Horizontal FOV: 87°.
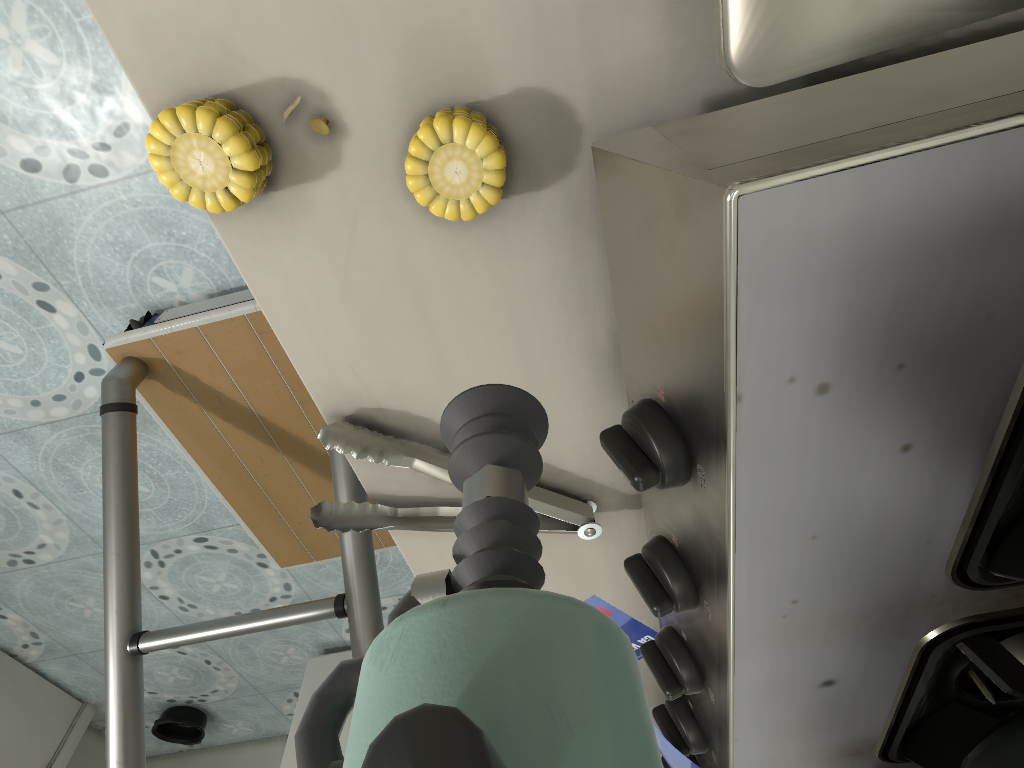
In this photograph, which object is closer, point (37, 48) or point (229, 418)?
point (37, 48)

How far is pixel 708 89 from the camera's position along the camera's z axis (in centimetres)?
23.8

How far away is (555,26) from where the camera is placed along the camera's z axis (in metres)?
0.22

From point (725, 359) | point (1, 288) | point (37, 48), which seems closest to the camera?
point (725, 359)

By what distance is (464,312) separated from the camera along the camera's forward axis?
296mm

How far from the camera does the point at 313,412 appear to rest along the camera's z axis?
1.13 m

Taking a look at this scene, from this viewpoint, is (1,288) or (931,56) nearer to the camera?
(931,56)

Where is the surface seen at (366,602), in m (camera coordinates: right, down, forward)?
(-0.224, 0.336, 0.831)

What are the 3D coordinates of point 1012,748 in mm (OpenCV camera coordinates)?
(247, 180, 267)

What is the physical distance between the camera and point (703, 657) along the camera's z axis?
33.8cm

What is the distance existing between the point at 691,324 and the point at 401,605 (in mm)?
144

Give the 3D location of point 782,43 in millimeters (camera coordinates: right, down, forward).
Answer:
(71, -89, 141)

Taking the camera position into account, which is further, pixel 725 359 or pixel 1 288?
pixel 1 288

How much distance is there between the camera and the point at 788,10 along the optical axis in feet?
0.45

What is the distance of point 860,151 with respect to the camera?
14.1cm

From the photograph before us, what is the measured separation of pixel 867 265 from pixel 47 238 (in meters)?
1.35

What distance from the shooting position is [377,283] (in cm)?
28.4

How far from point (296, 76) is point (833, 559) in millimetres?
314

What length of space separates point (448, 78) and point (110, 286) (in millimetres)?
1174

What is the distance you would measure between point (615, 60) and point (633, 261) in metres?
0.09

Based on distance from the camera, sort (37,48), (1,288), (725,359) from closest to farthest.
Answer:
(725,359) → (37,48) → (1,288)

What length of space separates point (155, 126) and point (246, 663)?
2215 millimetres

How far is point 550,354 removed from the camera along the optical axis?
0.31 metres
